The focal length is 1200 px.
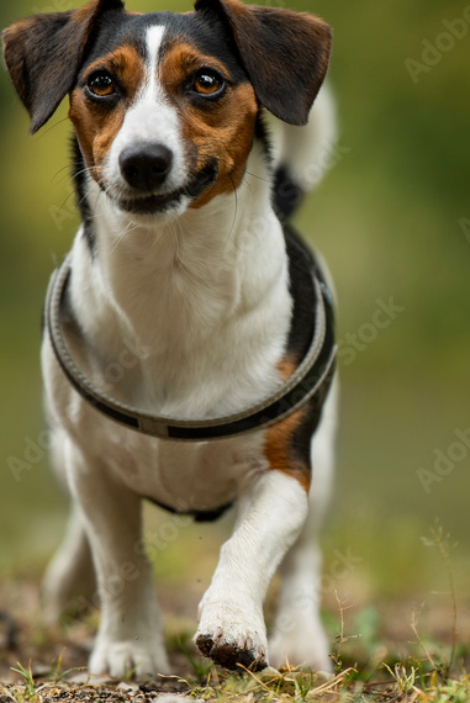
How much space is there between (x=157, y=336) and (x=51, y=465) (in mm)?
1708

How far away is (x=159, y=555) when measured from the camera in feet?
19.6

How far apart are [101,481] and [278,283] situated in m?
0.81

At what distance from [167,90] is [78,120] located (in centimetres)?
31

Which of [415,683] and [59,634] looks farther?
[59,634]

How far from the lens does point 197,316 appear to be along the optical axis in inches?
129

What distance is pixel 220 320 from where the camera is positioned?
3287 millimetres

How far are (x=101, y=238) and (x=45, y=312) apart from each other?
415mm

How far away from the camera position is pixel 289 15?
3382mm

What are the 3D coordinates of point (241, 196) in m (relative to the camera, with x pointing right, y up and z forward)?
(0.02, 0.42, 3.26)

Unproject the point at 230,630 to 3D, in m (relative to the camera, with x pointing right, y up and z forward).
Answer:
(-0.01, -0.68, 2.88)

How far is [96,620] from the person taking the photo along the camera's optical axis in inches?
176

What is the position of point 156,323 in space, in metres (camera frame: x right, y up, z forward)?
(-0.22, 0.08, 3.28)

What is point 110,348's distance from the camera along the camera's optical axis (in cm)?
337

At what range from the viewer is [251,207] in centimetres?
330

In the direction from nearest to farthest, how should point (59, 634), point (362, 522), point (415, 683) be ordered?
point (415, 683), point (59, 634), point (362, 522)

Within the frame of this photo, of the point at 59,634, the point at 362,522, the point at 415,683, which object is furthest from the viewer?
the point at 362,522

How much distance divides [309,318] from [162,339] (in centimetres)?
48

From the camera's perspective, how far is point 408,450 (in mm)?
8768

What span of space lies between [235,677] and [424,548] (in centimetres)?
316

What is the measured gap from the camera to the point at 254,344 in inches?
131

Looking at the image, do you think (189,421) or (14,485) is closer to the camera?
(189,421)

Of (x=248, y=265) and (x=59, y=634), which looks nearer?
(x=248, y=265)
